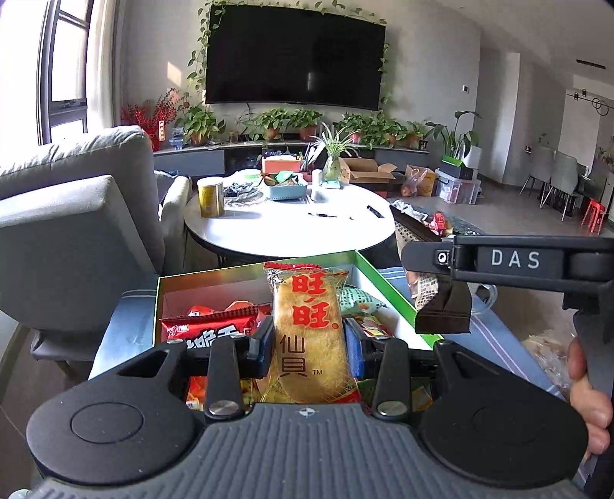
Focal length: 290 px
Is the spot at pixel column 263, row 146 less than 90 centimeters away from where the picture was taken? No
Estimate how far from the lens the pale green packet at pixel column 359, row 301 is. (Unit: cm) 32
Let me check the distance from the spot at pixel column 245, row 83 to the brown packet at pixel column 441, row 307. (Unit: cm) 246
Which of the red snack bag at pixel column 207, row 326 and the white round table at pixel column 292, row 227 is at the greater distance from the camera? white round table
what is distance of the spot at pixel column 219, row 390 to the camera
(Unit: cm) 7
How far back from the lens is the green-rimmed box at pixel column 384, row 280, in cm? 35
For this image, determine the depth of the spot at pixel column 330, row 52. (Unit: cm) 205
